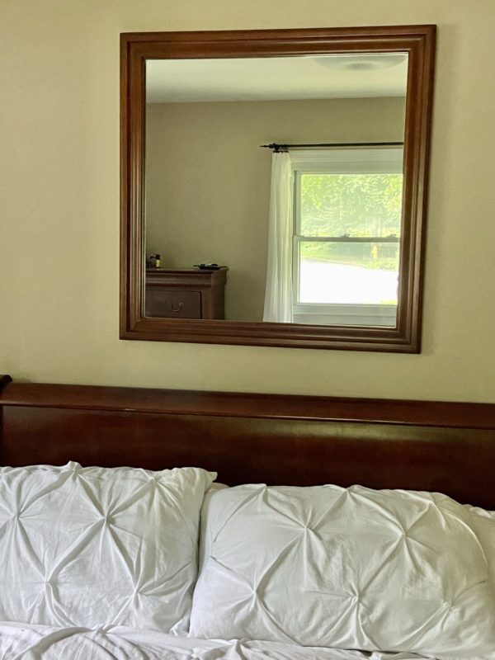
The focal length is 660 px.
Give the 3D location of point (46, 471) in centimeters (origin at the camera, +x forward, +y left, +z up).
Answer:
(182, 55, -39)

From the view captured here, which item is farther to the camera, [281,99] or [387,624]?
[281,99]

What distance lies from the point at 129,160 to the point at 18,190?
15.0 inches

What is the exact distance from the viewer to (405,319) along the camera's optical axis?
1.92 meters

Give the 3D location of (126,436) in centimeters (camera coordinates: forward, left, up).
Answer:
(200, 36, -32)

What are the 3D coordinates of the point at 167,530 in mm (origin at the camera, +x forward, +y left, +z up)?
(1658, 201, -502)

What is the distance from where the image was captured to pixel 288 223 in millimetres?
1967

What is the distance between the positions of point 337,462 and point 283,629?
0.54m

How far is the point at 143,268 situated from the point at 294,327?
0.50 m

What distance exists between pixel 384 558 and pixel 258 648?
0.34 metres

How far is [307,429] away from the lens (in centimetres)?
192

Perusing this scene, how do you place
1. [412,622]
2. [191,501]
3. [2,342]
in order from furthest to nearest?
[2,342], [191,501], [412,622]

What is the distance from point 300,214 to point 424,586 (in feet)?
3.46

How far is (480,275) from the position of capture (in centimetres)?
189

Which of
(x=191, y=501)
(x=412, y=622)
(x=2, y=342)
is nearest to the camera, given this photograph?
(x=412, y=622)

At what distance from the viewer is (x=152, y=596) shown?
1583 millimetres

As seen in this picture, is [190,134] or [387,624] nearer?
[387,624]

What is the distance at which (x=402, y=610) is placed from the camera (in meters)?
1.47

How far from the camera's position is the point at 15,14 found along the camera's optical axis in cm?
203

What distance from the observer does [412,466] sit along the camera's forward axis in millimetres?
1878

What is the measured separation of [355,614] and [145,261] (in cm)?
115

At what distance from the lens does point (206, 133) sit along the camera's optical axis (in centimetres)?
198

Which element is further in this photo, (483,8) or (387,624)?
(483,8)
